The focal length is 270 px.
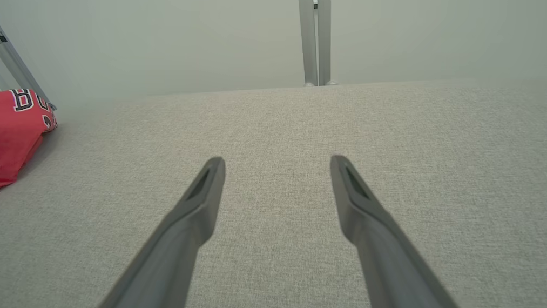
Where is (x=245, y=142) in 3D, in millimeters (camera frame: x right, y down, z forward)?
(-35, -14, 343)

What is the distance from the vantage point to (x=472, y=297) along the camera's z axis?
18.4 centimetres

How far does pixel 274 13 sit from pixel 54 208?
0.608 m

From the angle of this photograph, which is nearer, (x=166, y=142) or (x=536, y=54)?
(x=166, y=142)

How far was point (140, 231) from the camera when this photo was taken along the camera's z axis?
0.260 m

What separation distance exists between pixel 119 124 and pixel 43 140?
0.137 metres

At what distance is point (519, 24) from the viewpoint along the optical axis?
23.27 inches

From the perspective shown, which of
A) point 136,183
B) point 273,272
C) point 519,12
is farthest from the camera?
point 519,12

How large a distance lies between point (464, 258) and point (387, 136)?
15.2 centimetres

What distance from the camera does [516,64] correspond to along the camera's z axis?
0.646m

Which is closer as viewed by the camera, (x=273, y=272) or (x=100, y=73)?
(x=273, y=272)

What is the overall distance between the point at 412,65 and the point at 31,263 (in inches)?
32.31

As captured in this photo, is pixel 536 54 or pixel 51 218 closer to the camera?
pixel 51 218

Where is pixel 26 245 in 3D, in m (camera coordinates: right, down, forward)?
(-0.260, 0.096, 0.271)

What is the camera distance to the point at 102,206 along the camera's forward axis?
0.959 feet

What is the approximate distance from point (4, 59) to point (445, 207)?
1.201m

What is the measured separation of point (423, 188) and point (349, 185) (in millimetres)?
198

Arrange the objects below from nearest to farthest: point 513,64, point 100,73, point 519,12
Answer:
point 519,12, point 513,64, point 100,73

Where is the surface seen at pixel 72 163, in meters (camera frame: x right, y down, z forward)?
(-0.282, 0.013, 0.364)

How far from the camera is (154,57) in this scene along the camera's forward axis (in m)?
0.781

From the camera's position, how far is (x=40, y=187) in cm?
33.7

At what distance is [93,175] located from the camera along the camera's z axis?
33.7 cm

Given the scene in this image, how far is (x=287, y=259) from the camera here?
221mm
